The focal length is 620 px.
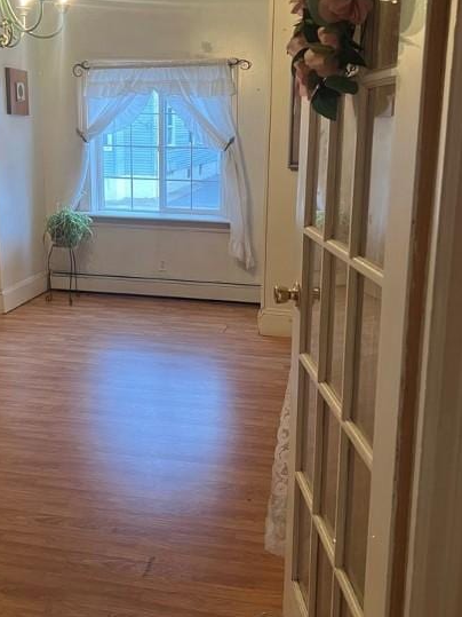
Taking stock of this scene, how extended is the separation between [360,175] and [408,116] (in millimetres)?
290

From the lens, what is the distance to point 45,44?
497 centimetres

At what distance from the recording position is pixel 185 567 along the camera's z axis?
214 cm

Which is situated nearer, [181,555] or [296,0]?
[296,0]

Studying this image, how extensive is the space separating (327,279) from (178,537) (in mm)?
1325

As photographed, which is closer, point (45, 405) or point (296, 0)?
point (296, 0)

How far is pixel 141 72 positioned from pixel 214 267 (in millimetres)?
1709

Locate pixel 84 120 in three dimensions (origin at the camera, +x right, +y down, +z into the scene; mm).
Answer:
(-1243, -1586, 5079)

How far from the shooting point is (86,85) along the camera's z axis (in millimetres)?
4996

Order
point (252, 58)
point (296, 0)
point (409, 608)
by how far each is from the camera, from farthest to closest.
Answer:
point (252, 58)
point (296, 0)
point (409, 608)

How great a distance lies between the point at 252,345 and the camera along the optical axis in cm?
431

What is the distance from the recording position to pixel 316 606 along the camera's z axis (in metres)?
1.56

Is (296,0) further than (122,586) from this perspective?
No

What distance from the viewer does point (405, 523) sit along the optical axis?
1.00 m

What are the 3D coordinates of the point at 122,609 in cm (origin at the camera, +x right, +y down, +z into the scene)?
(-34, 93, 196)

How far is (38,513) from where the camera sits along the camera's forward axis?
7.86 ft

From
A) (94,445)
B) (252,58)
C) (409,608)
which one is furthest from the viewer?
(252,58)

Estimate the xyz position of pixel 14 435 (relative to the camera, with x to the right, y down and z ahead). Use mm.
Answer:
(-1048, 612, 2984)

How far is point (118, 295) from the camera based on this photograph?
17.9 feet

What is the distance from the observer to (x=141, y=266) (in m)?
5.38

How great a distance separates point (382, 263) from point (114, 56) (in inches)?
176

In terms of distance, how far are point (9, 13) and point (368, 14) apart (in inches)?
107

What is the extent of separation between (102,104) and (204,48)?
3.22 feet
